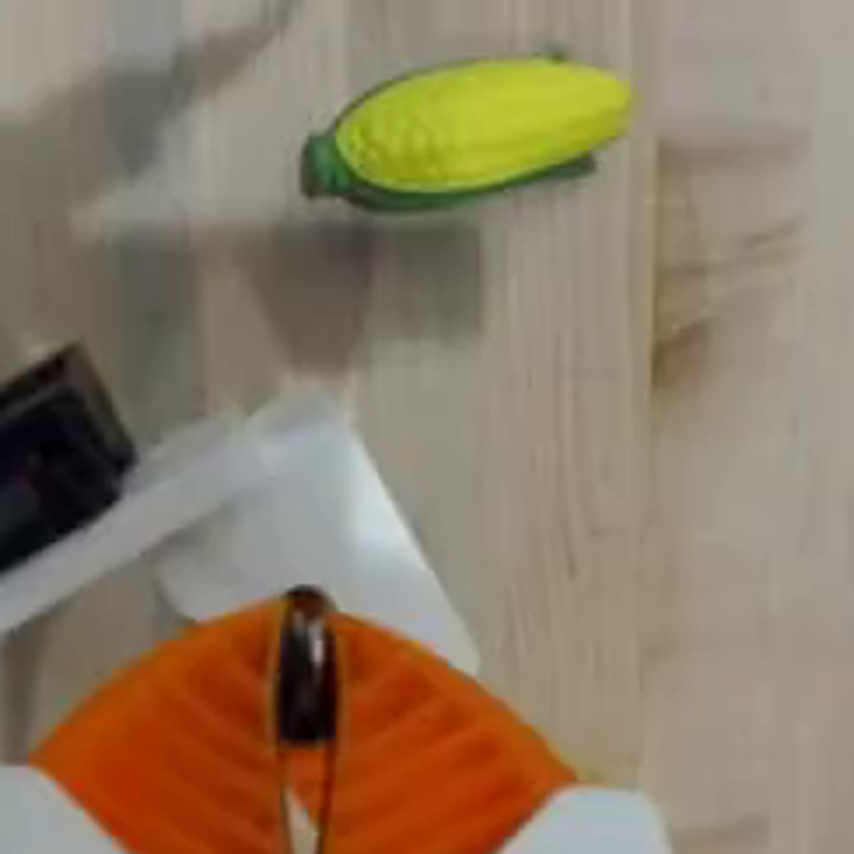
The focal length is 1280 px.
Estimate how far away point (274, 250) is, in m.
0.373
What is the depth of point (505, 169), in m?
0.347
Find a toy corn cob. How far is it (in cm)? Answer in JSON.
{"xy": [481, 127], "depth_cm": 34.1}
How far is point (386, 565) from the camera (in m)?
0.211
